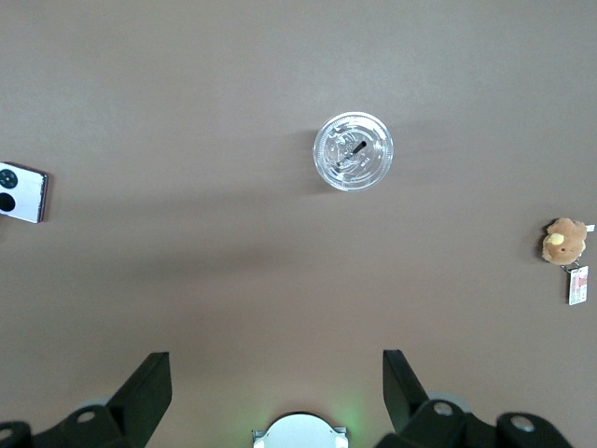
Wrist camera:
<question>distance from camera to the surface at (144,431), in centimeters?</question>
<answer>The camera is 12.5 cm from the surface at (144,431).</answer>
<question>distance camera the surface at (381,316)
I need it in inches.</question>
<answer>It's about 25.7 in away.</answer>
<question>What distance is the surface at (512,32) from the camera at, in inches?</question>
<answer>The surface at (512,32) sits about 21.1 in away.</answer>
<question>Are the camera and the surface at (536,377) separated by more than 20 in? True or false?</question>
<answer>True.</answer>
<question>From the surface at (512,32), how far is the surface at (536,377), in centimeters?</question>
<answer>Approximately 61.2 cm.</answer>
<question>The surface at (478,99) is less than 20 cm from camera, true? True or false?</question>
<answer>False.</answer>
